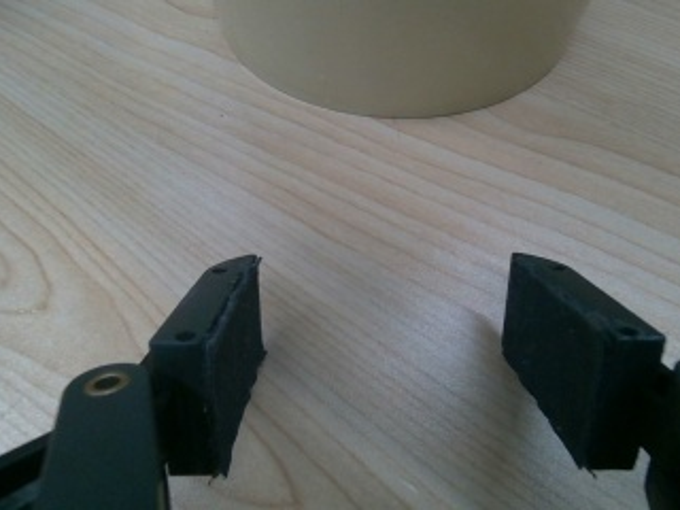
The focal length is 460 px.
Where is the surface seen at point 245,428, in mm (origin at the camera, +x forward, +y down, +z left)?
(97, 37, 20)

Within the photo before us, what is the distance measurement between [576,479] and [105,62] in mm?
184

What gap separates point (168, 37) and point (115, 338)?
0.380 ft

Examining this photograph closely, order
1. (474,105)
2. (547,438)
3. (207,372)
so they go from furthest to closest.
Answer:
(474,105) > (547,438) > (207,372)

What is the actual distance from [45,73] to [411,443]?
0.541 ft

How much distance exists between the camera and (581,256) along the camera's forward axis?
0.389 feet

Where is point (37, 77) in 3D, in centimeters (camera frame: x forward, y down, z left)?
(15.6, -6.0, 10.2)

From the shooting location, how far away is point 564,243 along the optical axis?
0.396 feet

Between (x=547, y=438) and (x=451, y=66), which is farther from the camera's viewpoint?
(x=451, y=66)

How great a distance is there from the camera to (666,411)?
60 millimetres

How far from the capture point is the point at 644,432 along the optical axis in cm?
6.3

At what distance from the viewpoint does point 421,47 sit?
0.407ft

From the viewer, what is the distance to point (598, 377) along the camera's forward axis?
0.206 feet

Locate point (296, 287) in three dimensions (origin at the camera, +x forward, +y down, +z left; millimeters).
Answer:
(114, 8, 11)

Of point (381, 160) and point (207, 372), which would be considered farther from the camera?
point (381, 160)

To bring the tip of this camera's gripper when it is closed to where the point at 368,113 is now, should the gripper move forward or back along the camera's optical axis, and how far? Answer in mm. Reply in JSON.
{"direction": "forward", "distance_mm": 32}

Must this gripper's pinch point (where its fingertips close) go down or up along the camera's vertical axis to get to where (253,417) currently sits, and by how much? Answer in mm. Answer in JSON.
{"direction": "down", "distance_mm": 26}

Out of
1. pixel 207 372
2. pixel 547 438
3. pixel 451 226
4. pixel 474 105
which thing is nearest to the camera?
pixel 207 372

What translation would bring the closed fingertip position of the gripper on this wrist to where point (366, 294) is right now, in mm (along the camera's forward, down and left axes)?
(1, 1, 4)

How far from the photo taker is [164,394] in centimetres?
6.5

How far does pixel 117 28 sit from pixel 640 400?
0.635 feet

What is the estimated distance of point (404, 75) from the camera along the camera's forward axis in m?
0.132

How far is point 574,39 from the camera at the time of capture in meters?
0.164

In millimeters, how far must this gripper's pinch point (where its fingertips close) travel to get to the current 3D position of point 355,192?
32

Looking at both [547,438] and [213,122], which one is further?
[213,122]

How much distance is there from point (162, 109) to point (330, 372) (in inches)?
3.99

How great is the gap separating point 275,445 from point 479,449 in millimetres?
42
